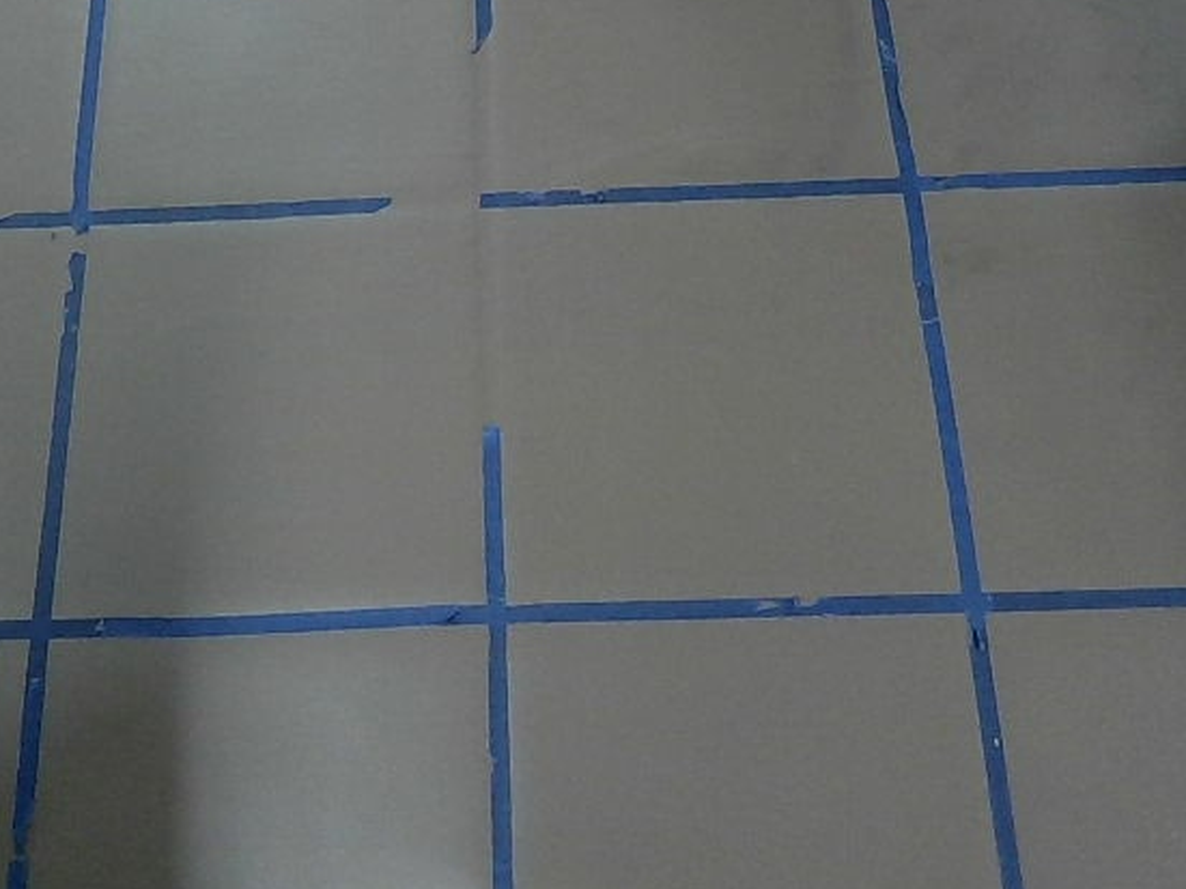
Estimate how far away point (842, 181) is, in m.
0.875
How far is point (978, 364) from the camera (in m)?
0.829
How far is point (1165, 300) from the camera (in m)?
0.834
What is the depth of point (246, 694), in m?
0.776
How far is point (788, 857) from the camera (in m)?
0.734
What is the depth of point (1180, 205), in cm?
86.2
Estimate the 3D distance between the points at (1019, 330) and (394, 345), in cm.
34.7
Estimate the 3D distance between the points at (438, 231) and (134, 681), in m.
0.296
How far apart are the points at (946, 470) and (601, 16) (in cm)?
33.7
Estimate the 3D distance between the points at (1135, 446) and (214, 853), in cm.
52.4
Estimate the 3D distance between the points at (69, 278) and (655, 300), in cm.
33.8
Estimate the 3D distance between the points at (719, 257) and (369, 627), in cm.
28.5
